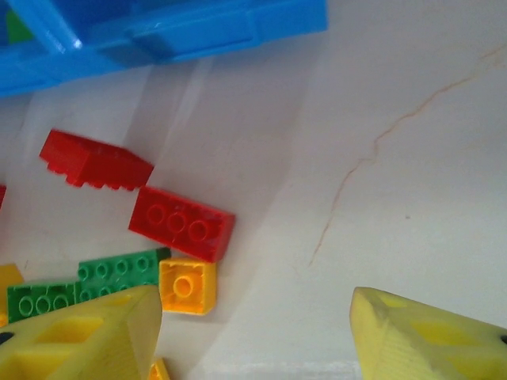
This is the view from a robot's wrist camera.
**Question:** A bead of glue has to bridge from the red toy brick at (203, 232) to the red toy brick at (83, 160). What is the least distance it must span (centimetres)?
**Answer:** 1.0 centimetres

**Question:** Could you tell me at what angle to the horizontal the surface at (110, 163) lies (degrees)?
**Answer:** 89°

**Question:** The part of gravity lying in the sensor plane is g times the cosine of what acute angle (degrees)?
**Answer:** 75°

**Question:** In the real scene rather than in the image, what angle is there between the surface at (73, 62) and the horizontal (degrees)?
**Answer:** 88°

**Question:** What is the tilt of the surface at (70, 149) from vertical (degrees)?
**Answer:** 87°

